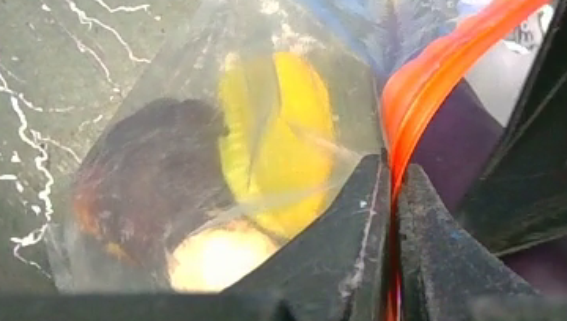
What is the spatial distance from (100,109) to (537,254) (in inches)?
11.42

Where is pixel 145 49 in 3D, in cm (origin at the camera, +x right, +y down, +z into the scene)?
(-7.7, -6.4, 40.1)

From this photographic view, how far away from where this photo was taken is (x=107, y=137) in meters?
0.386

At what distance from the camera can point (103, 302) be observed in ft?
0.119

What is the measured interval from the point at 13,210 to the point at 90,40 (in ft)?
0.321

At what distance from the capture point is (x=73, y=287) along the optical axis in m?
0.382

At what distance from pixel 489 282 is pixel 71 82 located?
346 millimetres

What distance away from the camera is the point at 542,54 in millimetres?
154

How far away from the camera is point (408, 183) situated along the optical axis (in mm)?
123

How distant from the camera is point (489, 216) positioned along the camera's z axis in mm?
155

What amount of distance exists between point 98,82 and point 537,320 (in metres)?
0.384

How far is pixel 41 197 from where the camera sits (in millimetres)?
386

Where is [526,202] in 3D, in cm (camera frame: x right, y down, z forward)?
(5.4, 1.0, 14.8)

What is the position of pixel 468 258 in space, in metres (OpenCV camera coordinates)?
(0.024, 0.013, 0.088)

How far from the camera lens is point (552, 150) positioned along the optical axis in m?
0.147

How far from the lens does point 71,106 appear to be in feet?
1.286
